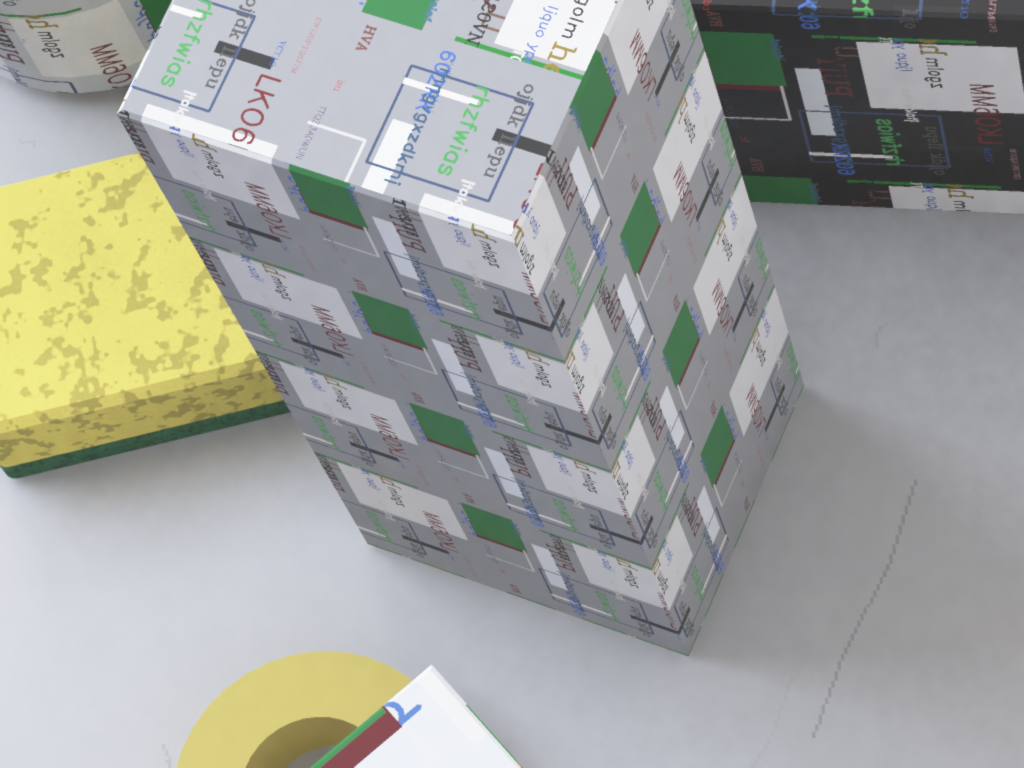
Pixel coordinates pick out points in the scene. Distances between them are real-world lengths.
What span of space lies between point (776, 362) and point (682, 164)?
0.12m

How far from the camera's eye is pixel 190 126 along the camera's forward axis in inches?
29.24

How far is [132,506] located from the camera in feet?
3.12

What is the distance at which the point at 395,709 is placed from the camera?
2.229 ft

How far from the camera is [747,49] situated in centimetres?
88.4

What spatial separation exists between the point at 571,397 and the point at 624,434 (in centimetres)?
3.4

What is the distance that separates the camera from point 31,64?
0.98 meters

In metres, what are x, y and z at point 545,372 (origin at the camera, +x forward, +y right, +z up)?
(0.780, 0.006, 0.002)

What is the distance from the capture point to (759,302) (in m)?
0.88

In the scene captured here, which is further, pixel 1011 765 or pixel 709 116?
pixel 1011 765

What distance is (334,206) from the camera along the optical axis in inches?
29.32

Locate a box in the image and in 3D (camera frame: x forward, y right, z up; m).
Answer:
(490,279), at (0.746, -0.004, 0.018)

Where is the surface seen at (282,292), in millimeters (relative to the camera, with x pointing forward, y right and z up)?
(801, -42, 17)

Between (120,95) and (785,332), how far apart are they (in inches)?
7.03

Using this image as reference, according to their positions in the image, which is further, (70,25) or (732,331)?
(70,25)

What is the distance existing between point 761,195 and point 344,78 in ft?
0.74

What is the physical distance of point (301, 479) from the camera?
947mm
